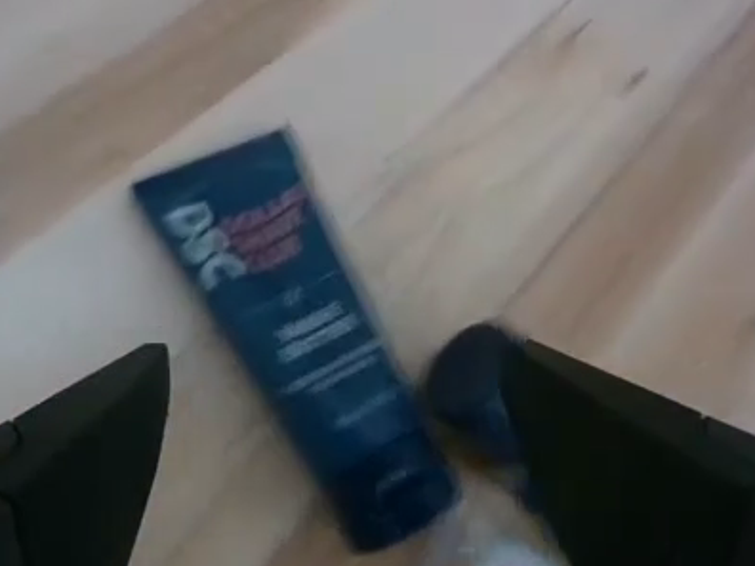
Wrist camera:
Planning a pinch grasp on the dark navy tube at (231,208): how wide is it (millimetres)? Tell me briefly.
The real width of the dark navy tube at (231,208) is roughly 33 mm.
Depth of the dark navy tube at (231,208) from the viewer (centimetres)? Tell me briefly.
The dark navy tube at (231,208) appears at a camera distance of 15.1 cm.
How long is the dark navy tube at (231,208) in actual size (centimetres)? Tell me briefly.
A ruler laid along the dark navy tube at (231,208) would read about 10.2 cm.
